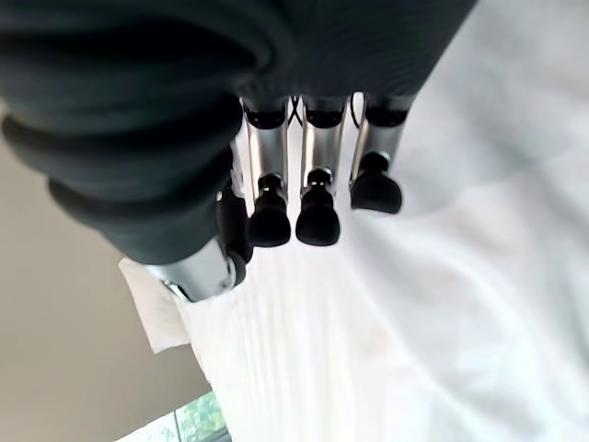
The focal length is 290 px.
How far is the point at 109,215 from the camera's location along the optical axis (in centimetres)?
6.2

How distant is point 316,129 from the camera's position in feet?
0.40

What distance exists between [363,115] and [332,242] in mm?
51

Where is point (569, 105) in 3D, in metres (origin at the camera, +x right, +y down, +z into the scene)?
(0.128, -0.058, 0.126)

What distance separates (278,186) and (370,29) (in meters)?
0.08

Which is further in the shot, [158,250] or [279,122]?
[279,122]

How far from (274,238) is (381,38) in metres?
0.08

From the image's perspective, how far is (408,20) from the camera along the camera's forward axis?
0.183ft

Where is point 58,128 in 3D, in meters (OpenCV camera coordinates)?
(-0.038, -0.019, 0.050)

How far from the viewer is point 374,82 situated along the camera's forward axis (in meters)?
0.07

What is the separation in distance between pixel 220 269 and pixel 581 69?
172 millimetres

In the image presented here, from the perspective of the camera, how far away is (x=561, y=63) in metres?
0.12

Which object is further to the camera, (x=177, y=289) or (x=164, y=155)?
(x=177, y=289)

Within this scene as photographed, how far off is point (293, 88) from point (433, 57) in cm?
3.3

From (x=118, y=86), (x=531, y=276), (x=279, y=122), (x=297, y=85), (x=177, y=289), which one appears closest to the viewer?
(x=118, y=86)

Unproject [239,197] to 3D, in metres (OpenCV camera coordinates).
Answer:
(-0.020, -0.018, 0.138)

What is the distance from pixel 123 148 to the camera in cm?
5.2

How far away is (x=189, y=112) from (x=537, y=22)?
6.65 inches

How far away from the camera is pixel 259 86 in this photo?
0.231 feet

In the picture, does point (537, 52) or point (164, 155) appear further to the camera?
point (537, 52)

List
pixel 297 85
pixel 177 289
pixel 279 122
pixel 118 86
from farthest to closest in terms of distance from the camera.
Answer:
pixel 279 122 → pixel 177 289 → pixel 297 85 → pixel 118 86

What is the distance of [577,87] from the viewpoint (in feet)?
0.40

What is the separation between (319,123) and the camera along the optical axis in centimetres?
12.1
